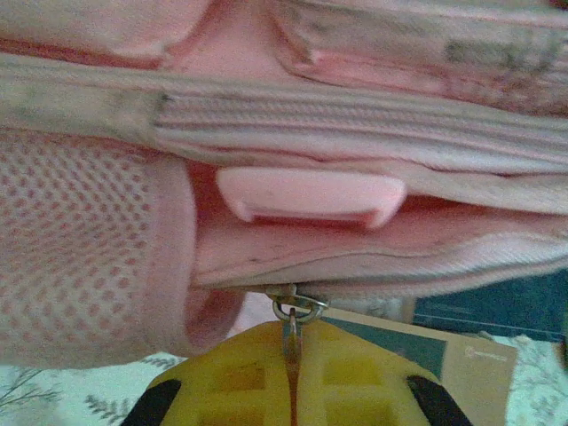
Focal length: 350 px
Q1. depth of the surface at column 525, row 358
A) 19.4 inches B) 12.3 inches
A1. B

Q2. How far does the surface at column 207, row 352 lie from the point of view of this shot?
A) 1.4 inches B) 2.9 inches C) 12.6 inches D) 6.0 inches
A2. B

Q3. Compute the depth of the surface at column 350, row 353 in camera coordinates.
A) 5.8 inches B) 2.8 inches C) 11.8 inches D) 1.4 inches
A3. B

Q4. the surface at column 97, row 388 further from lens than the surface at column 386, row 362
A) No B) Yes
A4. B

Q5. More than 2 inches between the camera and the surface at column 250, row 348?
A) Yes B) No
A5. A

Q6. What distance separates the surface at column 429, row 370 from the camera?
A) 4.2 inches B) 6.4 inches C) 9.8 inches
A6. C

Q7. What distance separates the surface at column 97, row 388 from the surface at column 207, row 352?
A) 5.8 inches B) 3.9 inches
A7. A

